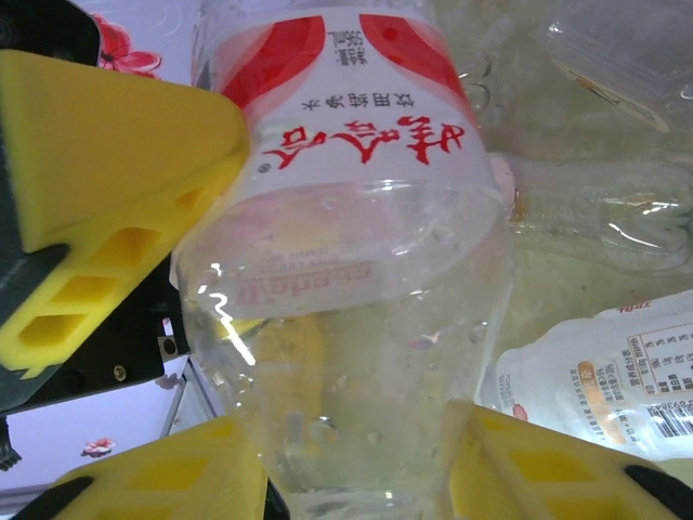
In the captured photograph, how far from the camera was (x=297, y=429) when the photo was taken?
0.072 meters

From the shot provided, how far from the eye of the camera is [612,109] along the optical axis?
25.8 centimetres

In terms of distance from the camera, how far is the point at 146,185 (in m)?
0.066

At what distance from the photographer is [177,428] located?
67.5cm

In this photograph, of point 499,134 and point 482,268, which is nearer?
point 482,268

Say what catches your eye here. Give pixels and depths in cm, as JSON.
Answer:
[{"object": "red-labelled bottle", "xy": [347, 218], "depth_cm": 7.1}]

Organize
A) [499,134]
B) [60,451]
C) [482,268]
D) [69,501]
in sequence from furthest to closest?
[60,451], [499,134], [482,268], [69,501]

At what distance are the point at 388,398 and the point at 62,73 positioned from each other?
0.074 m

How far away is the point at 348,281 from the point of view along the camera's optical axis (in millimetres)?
71

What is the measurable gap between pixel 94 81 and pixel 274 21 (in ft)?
0.115

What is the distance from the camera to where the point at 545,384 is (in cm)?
19.7

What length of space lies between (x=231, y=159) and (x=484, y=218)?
4.7cm

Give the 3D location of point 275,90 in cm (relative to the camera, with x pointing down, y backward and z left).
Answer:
(-3.1, -7.7, 1.4)

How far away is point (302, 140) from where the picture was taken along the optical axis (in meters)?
0.073

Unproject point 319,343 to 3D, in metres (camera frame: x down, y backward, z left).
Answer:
(0.014, -0.072, 0.005)

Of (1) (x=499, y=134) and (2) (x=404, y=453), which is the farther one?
(1) (x=499, y=134)

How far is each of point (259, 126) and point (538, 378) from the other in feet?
0.601

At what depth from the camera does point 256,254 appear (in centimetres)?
7.2
